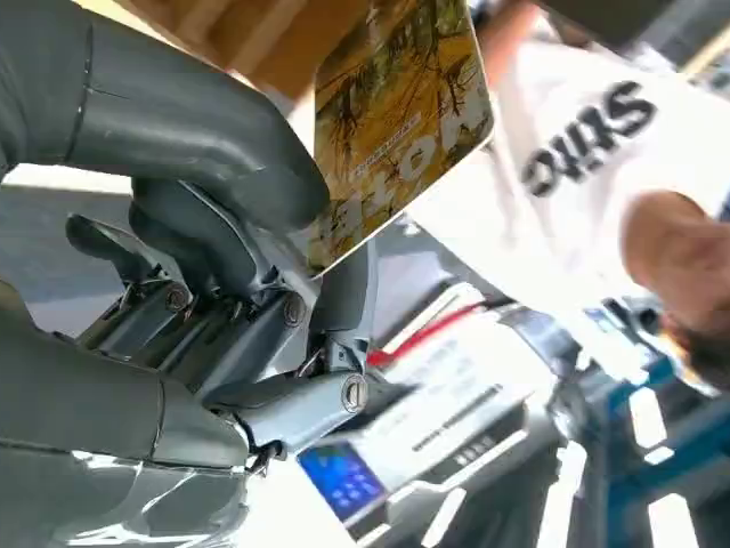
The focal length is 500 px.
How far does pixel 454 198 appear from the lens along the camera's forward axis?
79.3cm

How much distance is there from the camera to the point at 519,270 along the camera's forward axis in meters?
0.783

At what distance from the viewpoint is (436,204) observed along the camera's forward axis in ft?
2.632

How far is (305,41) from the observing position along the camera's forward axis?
0.247 meters

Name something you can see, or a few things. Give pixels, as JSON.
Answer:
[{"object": "card", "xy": [396, 120]}]

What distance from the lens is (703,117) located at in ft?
2.534

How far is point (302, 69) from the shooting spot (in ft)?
0.839

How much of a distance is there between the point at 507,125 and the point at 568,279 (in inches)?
10.00

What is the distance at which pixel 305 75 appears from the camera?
0.847 ft

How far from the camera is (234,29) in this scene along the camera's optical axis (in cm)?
23.0

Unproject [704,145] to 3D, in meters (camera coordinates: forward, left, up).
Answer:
(0.767, -0.496, 0.189)

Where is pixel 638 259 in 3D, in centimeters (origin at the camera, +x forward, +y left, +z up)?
(71.9, -37.8, 2.0)
